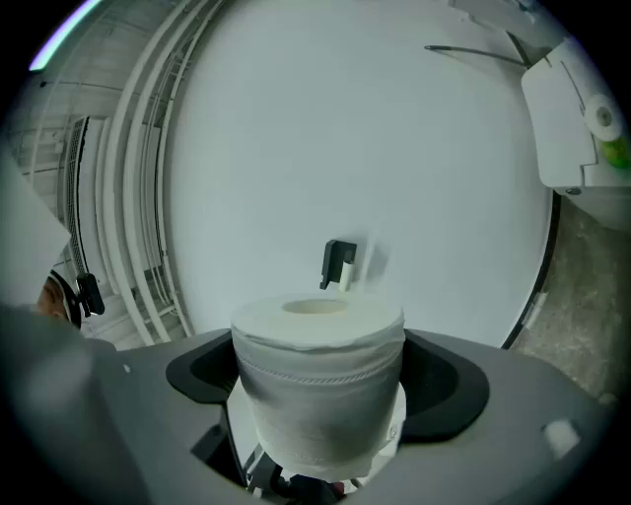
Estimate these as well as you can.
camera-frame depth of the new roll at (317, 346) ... 5.7 centimetres
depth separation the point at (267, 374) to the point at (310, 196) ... 19.3 centimetres
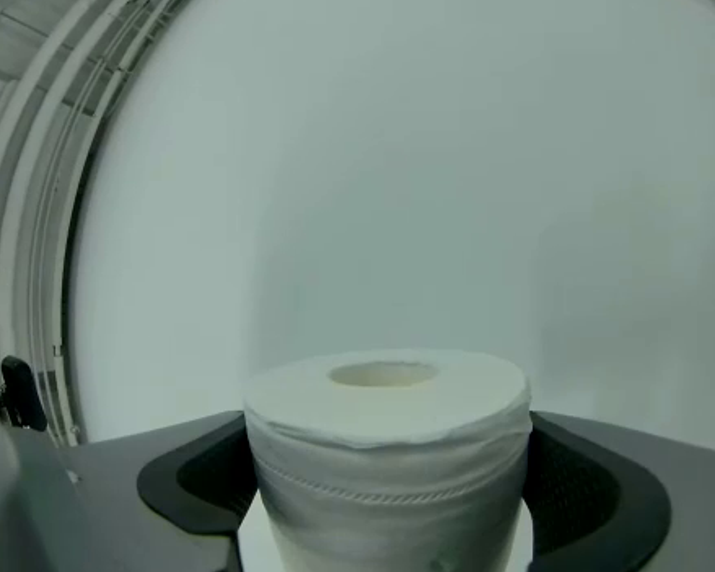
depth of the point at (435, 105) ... 20.1 centimetres
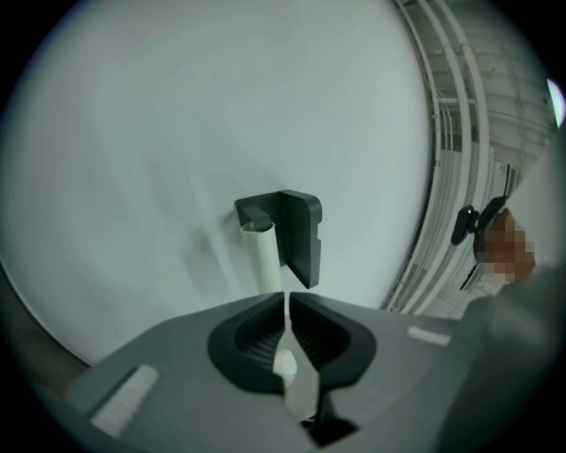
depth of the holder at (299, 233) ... 20.7 centimetres
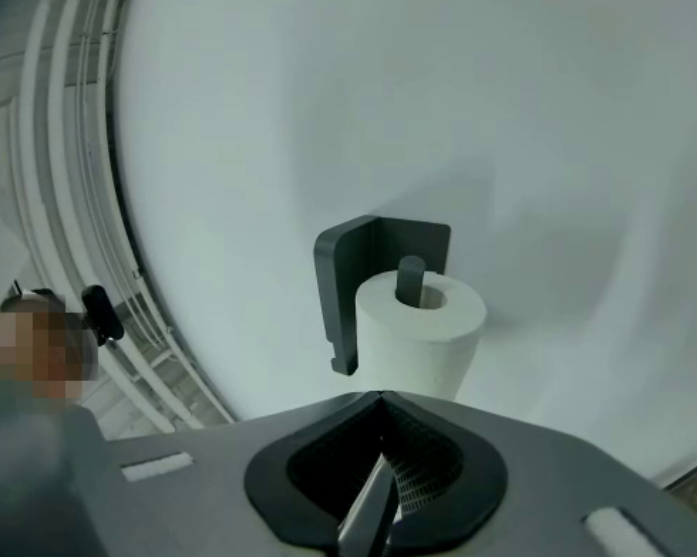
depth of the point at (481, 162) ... 14.7 centimetres
